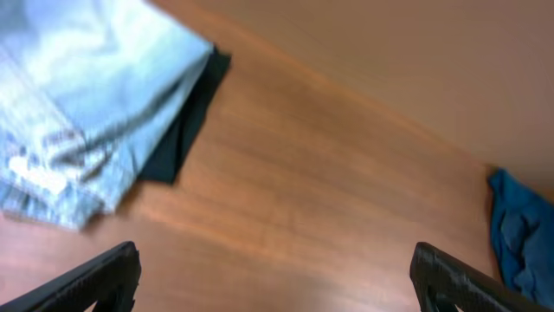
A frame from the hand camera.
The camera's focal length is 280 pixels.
Query: teleop check: sideways distance from claw to the denim at column 102, row 61?
A: right 8 inches B: left 8 inches
Result: B: left 8 inches
Query: You're trying to reach the black garment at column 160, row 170. Move left or right?
A: right B: left
Result: B: left
Query: Robot, how far up or down in your own frame do you need to shift to line up with the denim at column 102, row 61?
A: down 1 inch B: up 1 inch
Result: B: up 1 inch
Query: Along the direction of approach, how far does the black garment lie ahead of the tips?
A: 10 inches B: 15 inches C: 6 inches
Result: A: 10 inches
Query: How far to go forward till I'm level with the denim at column 102, row 61?
A: 11 inches B: 16 inches
Result: A: 11 inches
